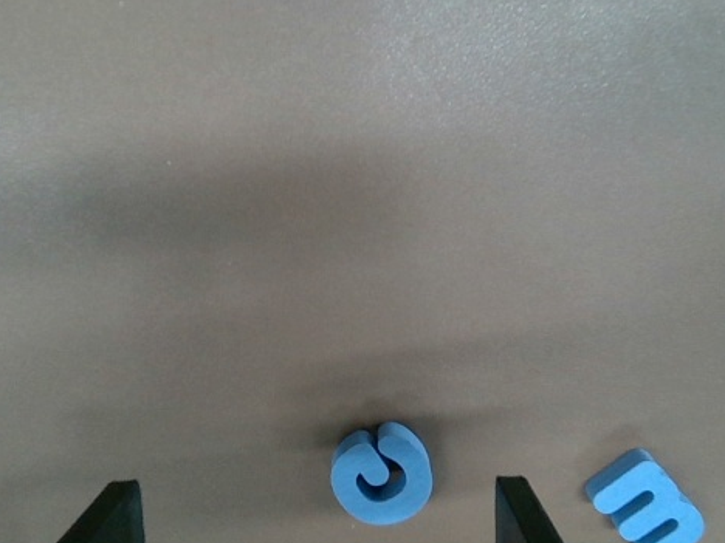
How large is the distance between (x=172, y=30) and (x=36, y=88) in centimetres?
4.3

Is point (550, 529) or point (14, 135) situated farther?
point (14, 135)

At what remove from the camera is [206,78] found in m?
0.168

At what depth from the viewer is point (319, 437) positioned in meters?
0.196

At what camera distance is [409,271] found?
0.596ft

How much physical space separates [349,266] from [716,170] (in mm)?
111

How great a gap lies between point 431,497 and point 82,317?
0.418 feet

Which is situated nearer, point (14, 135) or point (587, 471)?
point (14, 135)

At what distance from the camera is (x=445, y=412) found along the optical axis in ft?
0.635

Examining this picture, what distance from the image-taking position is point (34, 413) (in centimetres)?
19.4

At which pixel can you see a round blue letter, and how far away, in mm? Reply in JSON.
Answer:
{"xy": [383, 474], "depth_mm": 189}

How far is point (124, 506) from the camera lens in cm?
13.7

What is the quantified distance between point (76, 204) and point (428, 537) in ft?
0.517

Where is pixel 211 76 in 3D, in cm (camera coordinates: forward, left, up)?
(16.8, 4.3, 5.5)

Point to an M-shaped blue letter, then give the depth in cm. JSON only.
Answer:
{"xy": [646, 506], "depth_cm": 19.2}

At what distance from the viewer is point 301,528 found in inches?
8.06

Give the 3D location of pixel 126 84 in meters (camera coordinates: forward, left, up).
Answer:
(0.169, 0.067, 0.053)

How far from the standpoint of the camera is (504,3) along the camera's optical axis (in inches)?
6.42

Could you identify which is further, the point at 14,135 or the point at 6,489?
the point at 6,489
